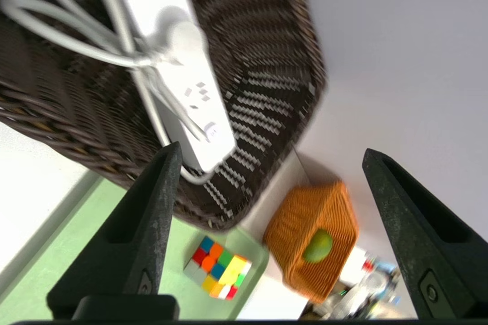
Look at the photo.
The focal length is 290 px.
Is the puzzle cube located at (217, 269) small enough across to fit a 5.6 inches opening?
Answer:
Yes.
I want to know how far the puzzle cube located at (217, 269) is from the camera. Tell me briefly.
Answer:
The distance from the camera to the puzzle cube located at (217, 269) is 14.4 inches.
